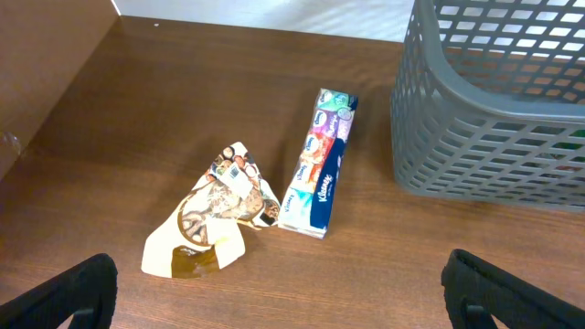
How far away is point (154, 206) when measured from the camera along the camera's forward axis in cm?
49.8

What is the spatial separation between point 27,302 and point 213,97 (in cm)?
58.5

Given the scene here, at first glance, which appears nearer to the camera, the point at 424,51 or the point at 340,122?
the point at 424,51

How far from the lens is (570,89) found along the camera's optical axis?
1.753ft

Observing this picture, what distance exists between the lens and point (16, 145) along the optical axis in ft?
1.78

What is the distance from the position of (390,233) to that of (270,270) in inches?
7.87

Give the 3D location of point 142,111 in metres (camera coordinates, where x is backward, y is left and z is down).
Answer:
(-0.596, 0.305, -0.110)

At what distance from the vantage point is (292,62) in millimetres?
662

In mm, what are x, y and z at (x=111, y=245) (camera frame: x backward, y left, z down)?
(-466, 289, 126)

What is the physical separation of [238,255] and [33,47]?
0.55 metres

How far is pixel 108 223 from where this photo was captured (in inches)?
19.03

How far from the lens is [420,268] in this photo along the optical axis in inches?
17.73

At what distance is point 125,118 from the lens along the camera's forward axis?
0.59 meters

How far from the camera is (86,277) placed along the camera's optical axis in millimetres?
82

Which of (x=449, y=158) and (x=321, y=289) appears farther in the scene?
(x=321, y=289)

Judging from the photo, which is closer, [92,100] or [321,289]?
[321,289]

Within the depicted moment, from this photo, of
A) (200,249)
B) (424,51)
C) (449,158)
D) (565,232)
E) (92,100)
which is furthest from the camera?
(92,100)

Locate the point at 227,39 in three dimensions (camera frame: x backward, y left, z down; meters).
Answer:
(-0.699, 0.157, -0.297)

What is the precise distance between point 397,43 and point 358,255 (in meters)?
0.51

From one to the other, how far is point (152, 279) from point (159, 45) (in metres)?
0.53

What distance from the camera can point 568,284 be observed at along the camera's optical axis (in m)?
0.44

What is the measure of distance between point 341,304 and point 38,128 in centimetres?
64.9

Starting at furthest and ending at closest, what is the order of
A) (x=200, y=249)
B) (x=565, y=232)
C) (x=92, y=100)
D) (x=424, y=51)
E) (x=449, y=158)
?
1. (x=92, y=100)
2. (x=565, y=232)
3. (x=200, y=249)
4. (x=449, y=158)
5. (x=424, y=51)
